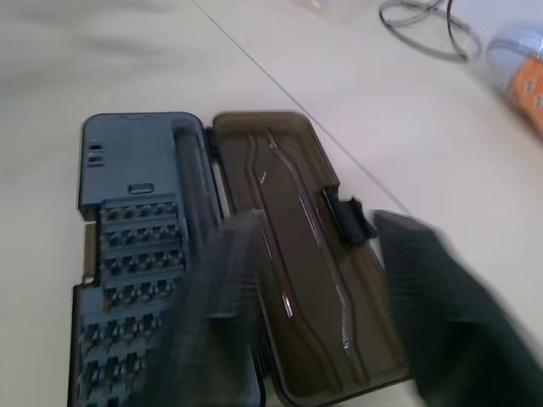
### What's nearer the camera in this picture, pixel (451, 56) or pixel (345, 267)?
Pixel (345, 267)

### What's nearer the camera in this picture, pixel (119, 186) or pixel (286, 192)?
Pixel (119, 186)

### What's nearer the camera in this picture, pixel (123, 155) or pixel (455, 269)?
Pixel (455, 269)

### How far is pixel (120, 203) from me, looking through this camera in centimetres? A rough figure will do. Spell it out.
Eighteen centimetres

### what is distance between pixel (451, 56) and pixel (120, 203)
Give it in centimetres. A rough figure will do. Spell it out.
Forty-nine centimetres

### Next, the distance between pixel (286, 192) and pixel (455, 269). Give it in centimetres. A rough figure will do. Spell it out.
Seventeen centimetres

